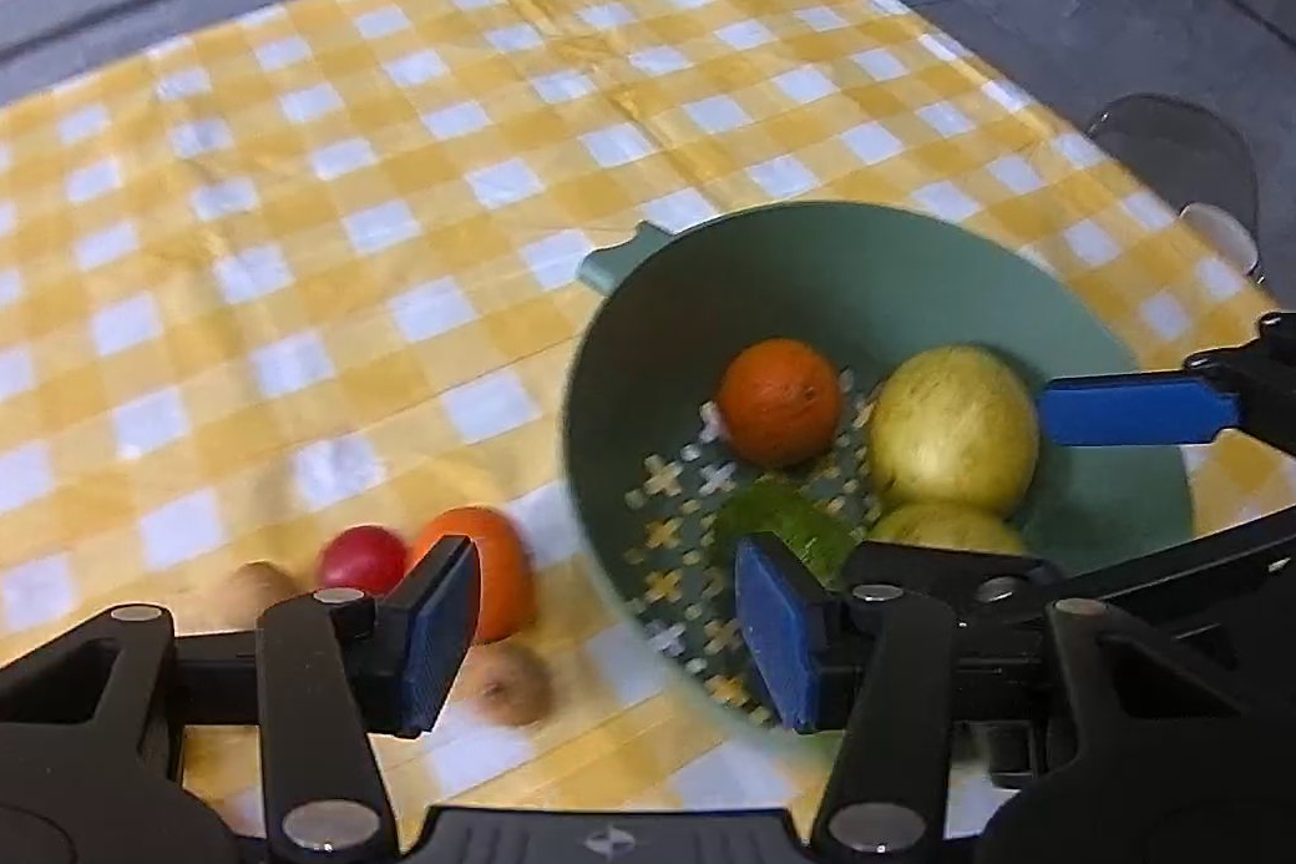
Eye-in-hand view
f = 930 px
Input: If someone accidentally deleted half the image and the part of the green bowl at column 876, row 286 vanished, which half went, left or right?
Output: Right
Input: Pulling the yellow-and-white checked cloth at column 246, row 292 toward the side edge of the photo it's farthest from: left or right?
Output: Right
